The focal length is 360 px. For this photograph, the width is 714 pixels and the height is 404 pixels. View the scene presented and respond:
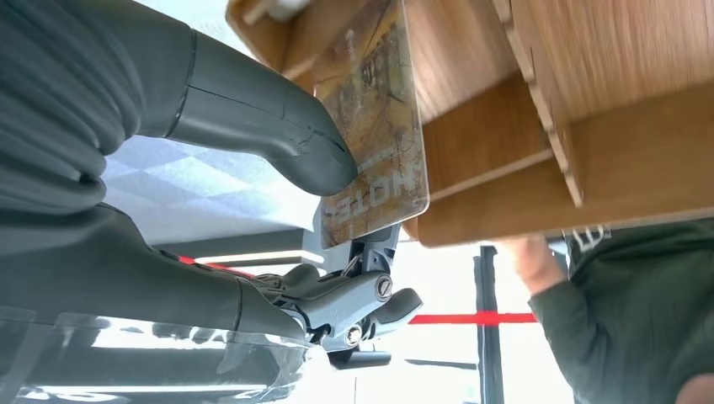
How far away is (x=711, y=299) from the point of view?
0.586m

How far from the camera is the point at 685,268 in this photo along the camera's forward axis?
624mm
